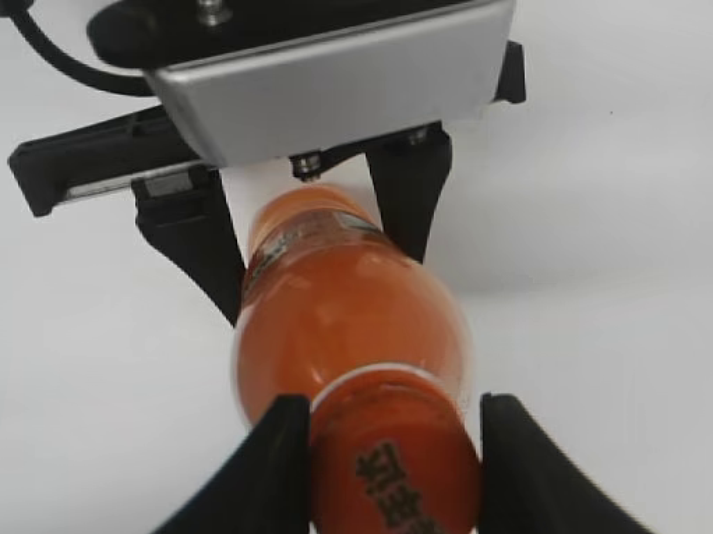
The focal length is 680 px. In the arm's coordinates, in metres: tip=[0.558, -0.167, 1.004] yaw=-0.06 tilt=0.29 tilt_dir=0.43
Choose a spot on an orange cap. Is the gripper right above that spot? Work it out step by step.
Orange cap: pixel (394, 481)
Where the gripper would land: (397, 453)
Offset right in the image ≈ -0.005 m
Offset up in the image ≈ 0.004 m
Image right, in the arm's axes = (cos(yaw), sin(yaw)) = (cos(-0.06), sin(-0.06)) = (0.998, -0.060)
Image up, in the arm's axes = (-sin(yaw), cos(yaw)) = (0.060, 0.998)
Move = offset right · image right + offset up · image up = -0.005 · (0.998, -0.060) + 0.004 · (0.060, 0.998) = (-0.005, 0.004) m
Target = tip + move = (0.558, -0.167) + (-0.005, 0.004) = (0.553, -0.163) m
Distance to move = √((-0.005)² + 0.004²) = 0.006 m
Lined up (within 0.02 m)? 0.006 < 0.02, so yes
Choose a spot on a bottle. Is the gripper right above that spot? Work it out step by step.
Bottle: pixel (345, 307)
Where the gripper would land: (397, 453)
Offset right in the image ≈ -0.003 m
Offset up in the image ≈ 0.019 m
Image right, in the arm's axes = (cos(yaw), sin(yaw)) = (cos(-0.06), sin(-0.06)) = (0.998, -0.060)
Image up, in the arm's axes = (-sin(yaw), cos(yaw)) = (0.060, 0.998)
Move = offset right · image right + offset up · image up = -0.003 · (0.998, -0.060) + 0.019 · (0.060, 0.998) = (-0.002, 0.019) m
Target = tip + move = (0.558, -0.167) + (-0.002, 0.019) = (0.556, -0.148) m
Distance to move = √((-0.002)² + 0.019²) = 0.019 m
Lined up (within 0.02 m)? 0.019 < 0.02, so yes
